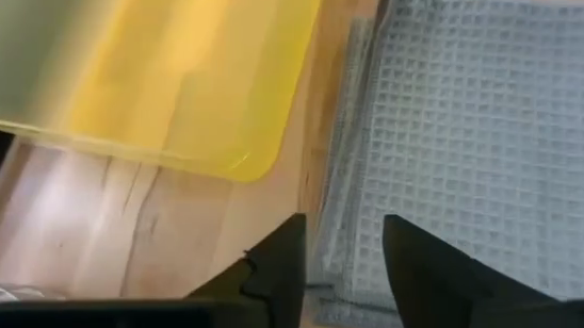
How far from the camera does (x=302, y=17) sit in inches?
9.27

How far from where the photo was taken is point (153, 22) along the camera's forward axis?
0.270 m

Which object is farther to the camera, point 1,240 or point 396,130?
point 1,240

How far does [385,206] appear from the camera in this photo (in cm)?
18.3

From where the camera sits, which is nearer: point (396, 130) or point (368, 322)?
point (368, 322)

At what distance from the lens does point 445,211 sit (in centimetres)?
17.4

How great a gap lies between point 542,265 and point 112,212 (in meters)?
0.245

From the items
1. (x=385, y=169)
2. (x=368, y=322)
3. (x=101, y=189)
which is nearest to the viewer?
(x=368, y=322)

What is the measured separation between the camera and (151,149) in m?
0.234

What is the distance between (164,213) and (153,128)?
61mm

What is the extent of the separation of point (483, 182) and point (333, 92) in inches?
3.93

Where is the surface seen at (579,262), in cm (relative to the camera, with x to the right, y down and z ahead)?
(13.4, 4.6, 15.1)

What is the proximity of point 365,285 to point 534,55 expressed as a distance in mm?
160

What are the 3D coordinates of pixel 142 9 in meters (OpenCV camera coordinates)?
(-0.117, -0.121, 0.277)

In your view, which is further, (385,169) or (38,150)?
(38,150)

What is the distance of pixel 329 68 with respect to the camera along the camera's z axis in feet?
0.716

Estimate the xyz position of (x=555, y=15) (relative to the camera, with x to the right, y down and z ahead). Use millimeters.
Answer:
(154, -87, 191)

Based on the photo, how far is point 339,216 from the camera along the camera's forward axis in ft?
0.615

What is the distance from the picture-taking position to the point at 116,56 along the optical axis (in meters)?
0.268

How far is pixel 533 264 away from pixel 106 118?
276 mm

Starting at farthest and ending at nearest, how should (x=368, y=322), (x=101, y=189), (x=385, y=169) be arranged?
(x=101, y=189) > (x=385, y=169) > (x=368, y=322)

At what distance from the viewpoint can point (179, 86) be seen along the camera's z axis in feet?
0.800

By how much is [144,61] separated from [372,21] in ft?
0.542
